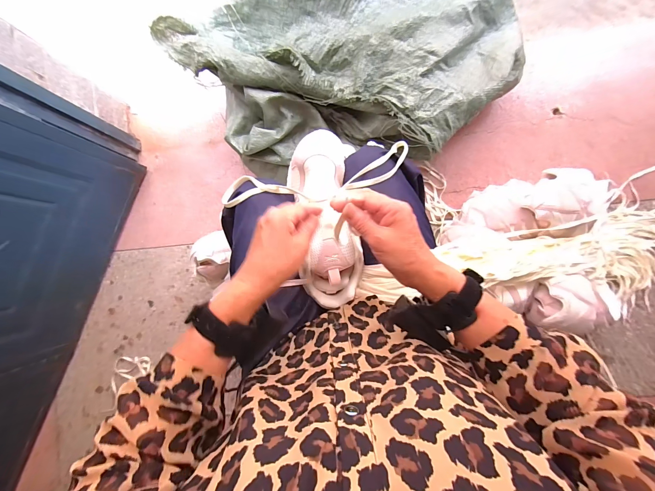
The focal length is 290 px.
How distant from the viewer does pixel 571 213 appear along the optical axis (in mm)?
623

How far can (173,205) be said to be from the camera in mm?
975

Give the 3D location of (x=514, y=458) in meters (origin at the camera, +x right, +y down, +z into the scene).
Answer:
(0.115, 0.131, 0.179)

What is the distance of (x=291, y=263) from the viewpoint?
29.0 cm

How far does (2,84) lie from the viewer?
610mm

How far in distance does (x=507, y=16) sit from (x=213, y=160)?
906 mm

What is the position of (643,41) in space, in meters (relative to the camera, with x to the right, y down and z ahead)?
(0.895, -0.579, 0.825)

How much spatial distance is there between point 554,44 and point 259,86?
87.9 centimetres

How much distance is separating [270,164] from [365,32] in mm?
377

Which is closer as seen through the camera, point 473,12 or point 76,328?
point 473,12

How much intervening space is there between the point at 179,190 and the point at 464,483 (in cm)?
104.4

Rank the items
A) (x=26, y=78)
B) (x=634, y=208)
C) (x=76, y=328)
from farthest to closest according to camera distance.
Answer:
(x=76, y=328)
(x=634, y=208)
(x=26, y=78)

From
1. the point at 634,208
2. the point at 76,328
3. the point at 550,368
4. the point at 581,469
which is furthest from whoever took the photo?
the point at 76,328

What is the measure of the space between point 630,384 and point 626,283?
28.8 cm

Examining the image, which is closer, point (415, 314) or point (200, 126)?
point (415, 314)

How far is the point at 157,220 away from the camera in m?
0.968

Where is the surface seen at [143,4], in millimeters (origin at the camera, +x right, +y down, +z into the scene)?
(-704, -919, 1113)

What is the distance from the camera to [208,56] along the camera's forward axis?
681 millimetres

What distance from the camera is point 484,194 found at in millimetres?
759

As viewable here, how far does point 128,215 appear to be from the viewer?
0.942m

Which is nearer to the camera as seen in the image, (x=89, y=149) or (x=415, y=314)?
(x=415, y=314)

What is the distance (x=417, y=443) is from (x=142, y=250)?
3.318ft

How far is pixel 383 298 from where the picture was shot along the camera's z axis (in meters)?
0.400
